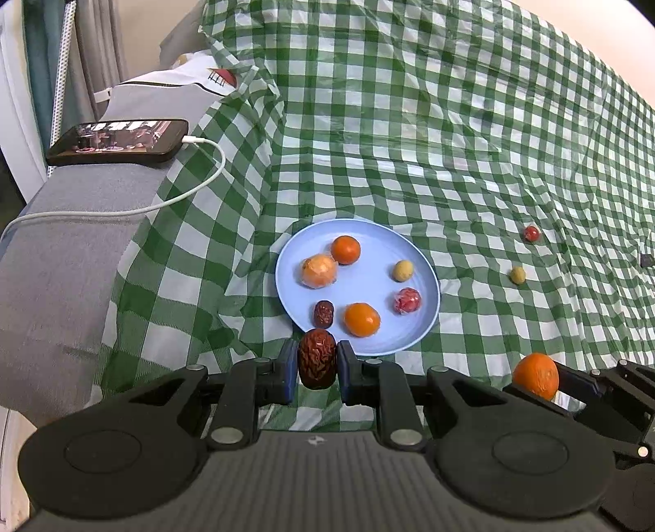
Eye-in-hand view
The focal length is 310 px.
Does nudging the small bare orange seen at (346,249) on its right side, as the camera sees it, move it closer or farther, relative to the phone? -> closer
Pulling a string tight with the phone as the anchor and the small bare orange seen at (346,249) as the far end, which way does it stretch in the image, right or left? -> right
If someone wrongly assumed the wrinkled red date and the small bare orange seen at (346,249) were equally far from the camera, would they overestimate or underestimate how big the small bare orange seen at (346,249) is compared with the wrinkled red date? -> underestimate
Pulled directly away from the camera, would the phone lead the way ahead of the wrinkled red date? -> yes
